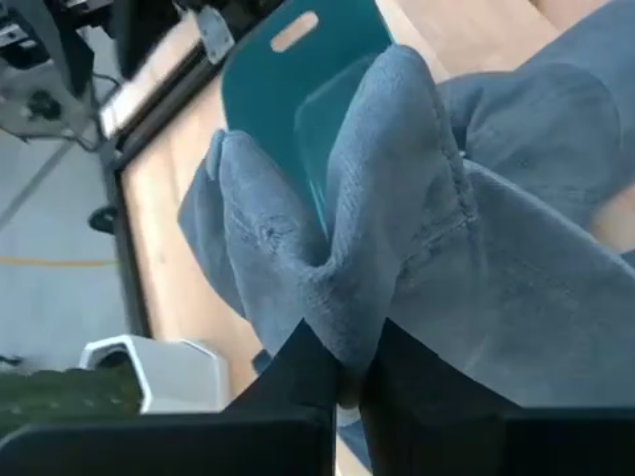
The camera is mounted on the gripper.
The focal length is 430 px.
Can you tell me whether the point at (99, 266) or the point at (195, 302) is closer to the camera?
point at (195, 302)
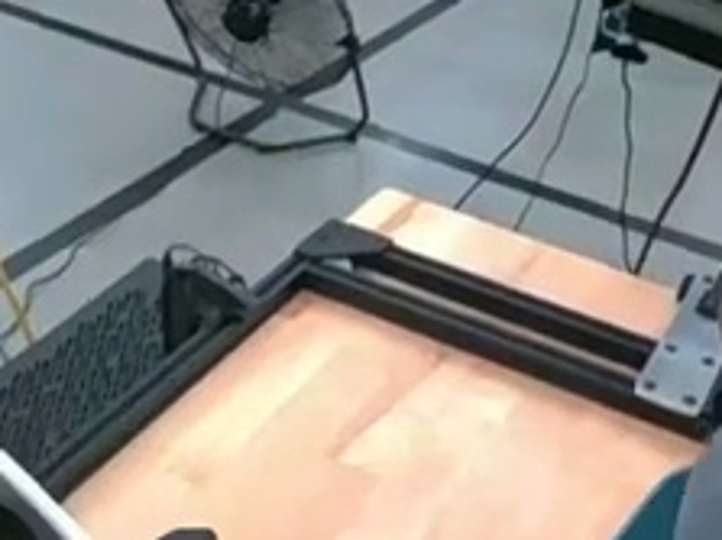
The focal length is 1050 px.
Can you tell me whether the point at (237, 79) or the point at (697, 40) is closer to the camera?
point at (697, 40)
